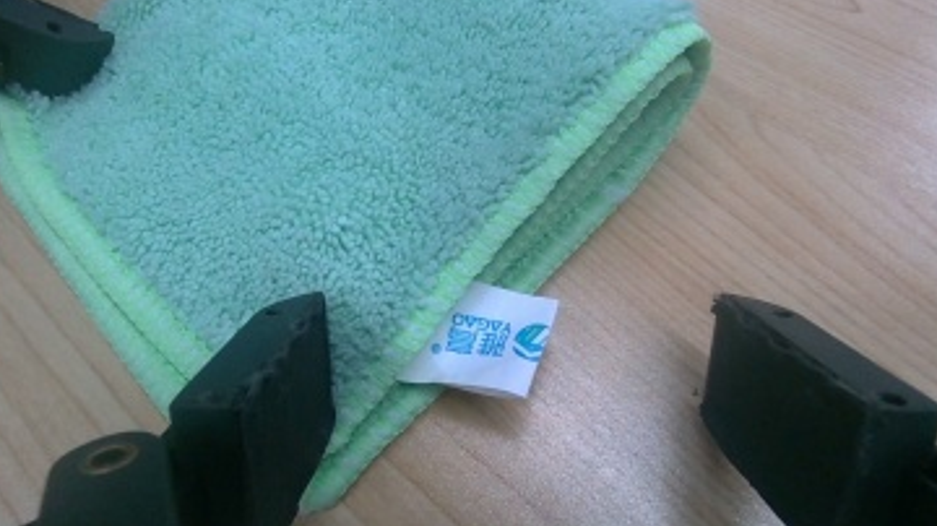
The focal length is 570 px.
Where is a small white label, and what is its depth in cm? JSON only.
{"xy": [485, 339], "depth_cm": 8.8}
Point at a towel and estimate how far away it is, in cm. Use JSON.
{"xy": [337, 144], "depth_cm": 9.9}
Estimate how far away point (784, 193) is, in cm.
12.4
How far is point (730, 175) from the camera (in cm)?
12.7
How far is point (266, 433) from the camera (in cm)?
6.6
